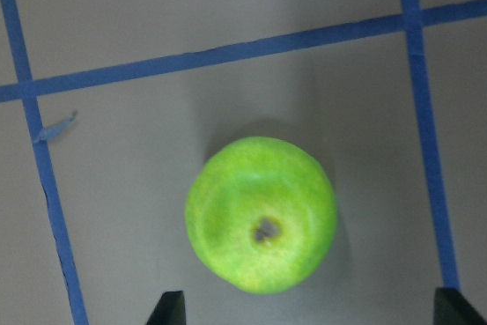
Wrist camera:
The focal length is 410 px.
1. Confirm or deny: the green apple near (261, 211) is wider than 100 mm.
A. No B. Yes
A
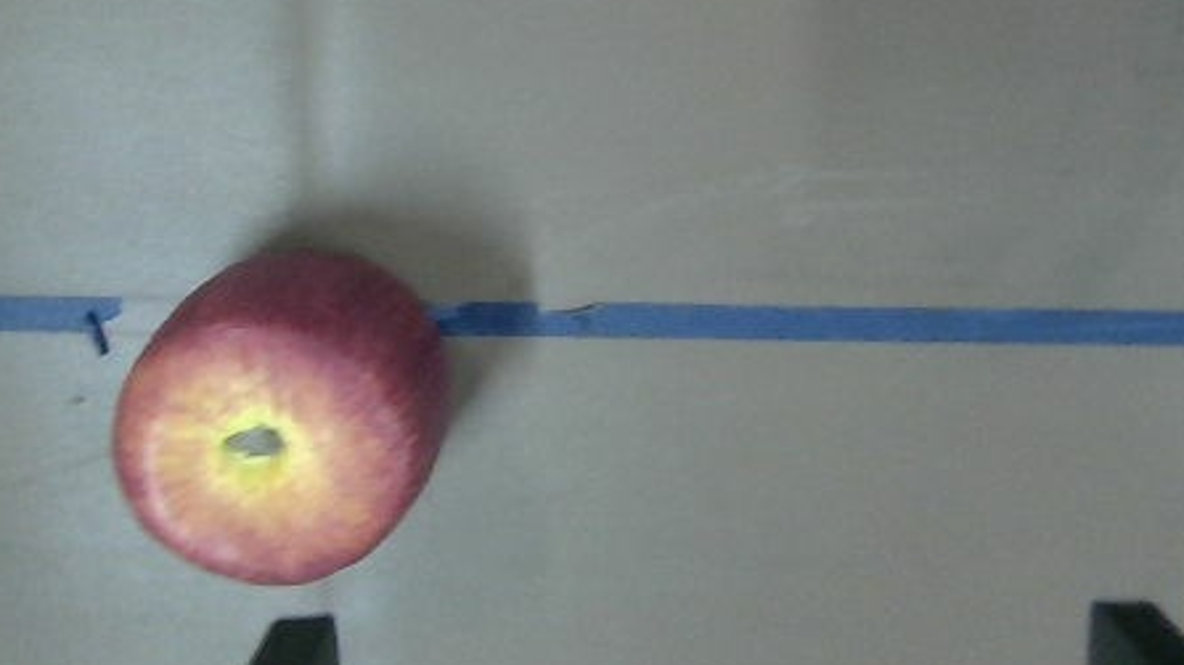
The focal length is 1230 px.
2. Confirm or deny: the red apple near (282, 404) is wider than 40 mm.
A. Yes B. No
A
